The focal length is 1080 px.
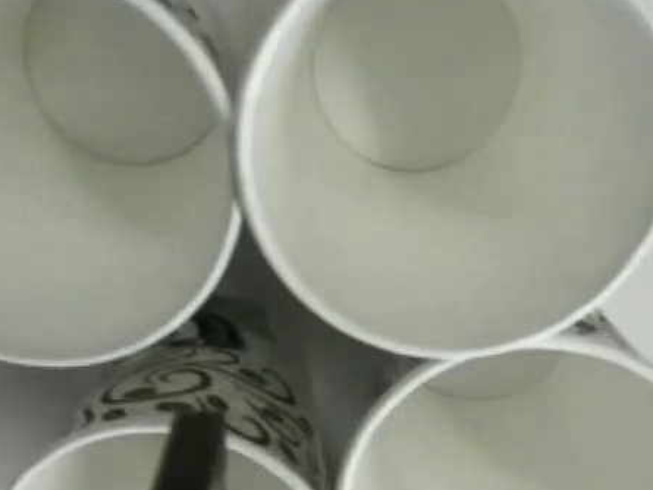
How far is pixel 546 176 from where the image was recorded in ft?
0.948

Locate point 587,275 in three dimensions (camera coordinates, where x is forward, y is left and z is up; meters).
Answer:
(0.235, -0.057, -0.007)

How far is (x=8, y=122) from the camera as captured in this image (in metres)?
0.326

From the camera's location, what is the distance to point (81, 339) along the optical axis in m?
0.239

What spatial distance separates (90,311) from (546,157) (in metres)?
0.129

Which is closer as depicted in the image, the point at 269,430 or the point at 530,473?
the point at 269,430

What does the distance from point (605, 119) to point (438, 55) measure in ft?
0.239

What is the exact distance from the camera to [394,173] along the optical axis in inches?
13.06

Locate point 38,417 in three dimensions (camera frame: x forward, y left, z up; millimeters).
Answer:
(376, 102, -61)

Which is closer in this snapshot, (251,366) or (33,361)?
(33,361)

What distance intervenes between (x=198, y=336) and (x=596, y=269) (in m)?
0.118

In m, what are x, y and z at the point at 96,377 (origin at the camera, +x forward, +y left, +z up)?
(0.366, 0.079, -0.046)

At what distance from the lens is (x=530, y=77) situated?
31.9 centimetres

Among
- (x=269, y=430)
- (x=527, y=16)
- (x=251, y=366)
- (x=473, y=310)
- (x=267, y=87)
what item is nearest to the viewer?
(x=267, y=87)

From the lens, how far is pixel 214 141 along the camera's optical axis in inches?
12.95

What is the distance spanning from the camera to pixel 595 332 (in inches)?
9.67

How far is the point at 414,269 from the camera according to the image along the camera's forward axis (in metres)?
0.264

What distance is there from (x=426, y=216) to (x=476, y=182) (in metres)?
0.023

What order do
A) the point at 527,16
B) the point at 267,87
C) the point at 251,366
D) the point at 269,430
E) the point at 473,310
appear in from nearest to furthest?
the point at 267,87 < the point at 473,310 < the point at 269,430 < the point at 251,366 < the point at 527,16

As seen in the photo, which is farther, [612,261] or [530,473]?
[530,473]

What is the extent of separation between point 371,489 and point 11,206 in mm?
123

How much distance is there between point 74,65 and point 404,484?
15.9 cm

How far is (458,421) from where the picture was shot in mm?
348
